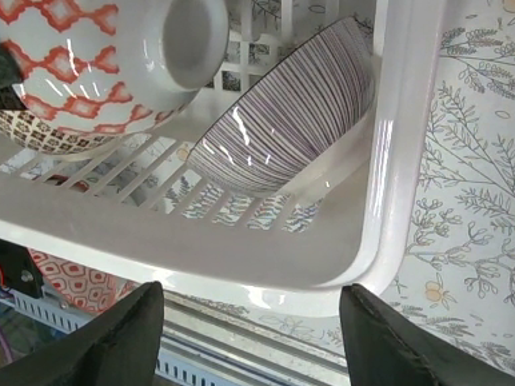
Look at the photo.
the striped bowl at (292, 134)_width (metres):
0.087
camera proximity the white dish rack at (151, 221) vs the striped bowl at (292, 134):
striped bowl
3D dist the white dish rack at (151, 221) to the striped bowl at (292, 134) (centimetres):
10.3
